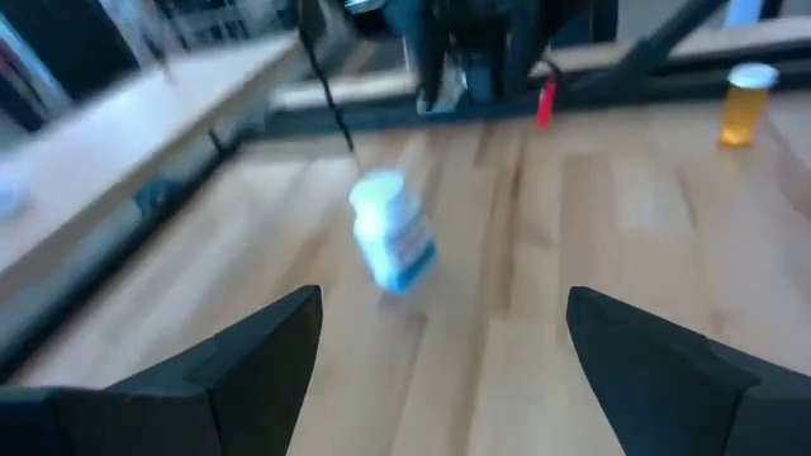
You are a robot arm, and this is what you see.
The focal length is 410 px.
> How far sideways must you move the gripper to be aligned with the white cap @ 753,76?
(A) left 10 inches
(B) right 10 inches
(B) right 10 inches
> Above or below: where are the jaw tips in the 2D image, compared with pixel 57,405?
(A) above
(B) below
(A) above
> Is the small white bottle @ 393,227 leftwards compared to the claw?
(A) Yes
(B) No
(A) Yes
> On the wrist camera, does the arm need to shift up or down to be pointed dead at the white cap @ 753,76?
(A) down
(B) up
(B) up
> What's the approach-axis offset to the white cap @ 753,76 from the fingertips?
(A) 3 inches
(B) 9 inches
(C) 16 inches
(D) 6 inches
(B) 9 inches
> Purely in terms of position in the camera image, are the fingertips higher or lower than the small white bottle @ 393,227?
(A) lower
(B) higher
(A) lower
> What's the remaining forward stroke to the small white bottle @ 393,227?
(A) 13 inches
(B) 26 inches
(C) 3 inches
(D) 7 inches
(D) 7 inches
